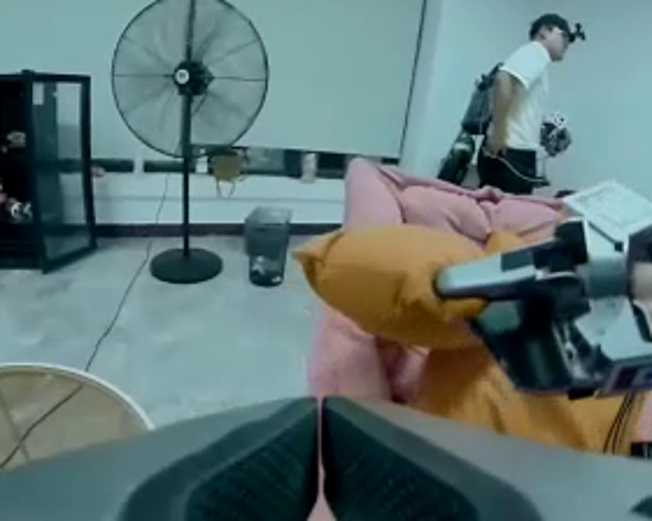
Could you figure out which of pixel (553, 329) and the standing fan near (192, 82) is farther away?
The standing fan near (192, 82).
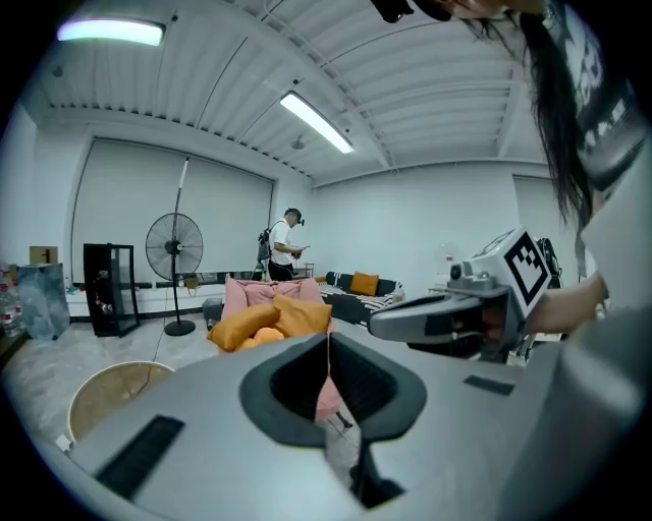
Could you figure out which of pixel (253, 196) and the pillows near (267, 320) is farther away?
Pixel (253, 196).
